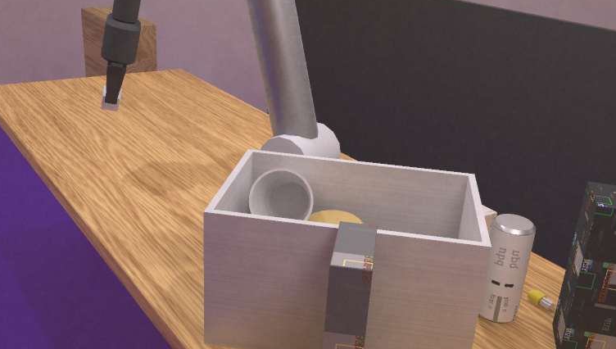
Q: Based on this photo, what's the distance between the cup at pixel [281, 195] and the box at pixel [605, 273]?
Options: 199 mm | 140 mm | 401 mm | 283 mm
A: 401 mm
Q: Give the depth of the plug at pixel [540, 299] relative to the camera.
Options: 857 mm | 285 mm | 494 mm | 165 mm
A: 857 mm
Q: Checking: how far is the can at pixel [506, 267] from my camera right now?
Options: 785 mm | 1551 mm
A: 785 mm
Q: How far is the cup at pixel [281, 195] from me, looking through this camera?
Options: 1221 mm | 852 mm
A: 852 mm
